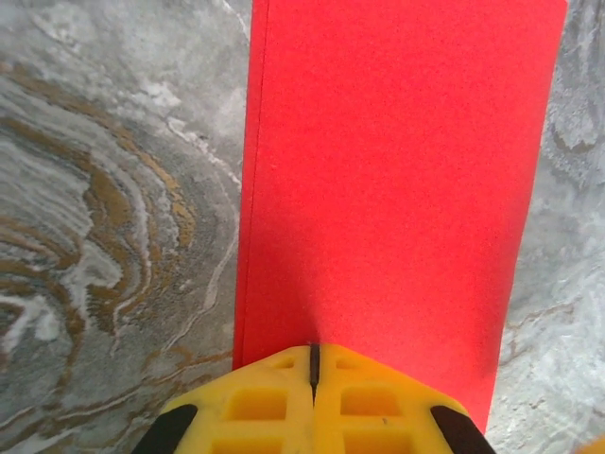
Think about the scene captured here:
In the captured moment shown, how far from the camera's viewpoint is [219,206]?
2.87 inches

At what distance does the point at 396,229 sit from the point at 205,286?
52mm

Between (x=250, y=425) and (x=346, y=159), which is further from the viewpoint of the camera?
(x=346, y=159)

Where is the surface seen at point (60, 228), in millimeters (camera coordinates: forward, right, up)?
(59, -40, 0)

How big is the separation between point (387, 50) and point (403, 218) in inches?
1.65

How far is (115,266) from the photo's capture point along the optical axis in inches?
2.55

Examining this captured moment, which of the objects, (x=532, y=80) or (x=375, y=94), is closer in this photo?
(x=375, y=94)

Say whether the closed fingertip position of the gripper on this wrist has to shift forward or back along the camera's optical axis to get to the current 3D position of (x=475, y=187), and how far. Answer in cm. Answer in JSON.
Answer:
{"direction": "forward", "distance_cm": 2.3}

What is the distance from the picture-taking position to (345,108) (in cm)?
8.3

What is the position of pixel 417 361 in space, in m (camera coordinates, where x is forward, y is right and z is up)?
(0.119, 0.035, -0.043)

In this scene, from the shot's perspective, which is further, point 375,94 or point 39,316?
point 375,94

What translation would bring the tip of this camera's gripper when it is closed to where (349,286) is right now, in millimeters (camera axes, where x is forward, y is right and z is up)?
(2, 9, 20)

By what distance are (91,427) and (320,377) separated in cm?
4.4

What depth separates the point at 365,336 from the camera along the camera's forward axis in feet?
0.337

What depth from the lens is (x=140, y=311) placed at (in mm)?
69

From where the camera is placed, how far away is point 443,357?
0.415ft

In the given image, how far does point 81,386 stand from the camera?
0.216 ft

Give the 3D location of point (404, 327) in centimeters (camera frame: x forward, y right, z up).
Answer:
(11.1, 2.9, -3.0)

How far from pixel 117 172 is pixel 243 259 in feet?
0.096

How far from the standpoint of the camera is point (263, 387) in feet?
0.230

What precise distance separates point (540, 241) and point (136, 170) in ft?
0.494

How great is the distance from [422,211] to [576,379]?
179mm

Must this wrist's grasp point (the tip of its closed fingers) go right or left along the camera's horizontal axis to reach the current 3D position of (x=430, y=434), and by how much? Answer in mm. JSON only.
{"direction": "right", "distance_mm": 17}

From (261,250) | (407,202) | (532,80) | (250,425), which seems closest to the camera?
(250,425)

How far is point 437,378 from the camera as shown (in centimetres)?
12.7

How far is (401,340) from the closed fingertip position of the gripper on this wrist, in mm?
33

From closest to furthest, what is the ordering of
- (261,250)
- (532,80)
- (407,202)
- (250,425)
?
(250,425) → (261,250) → (407,202) → (532,80)
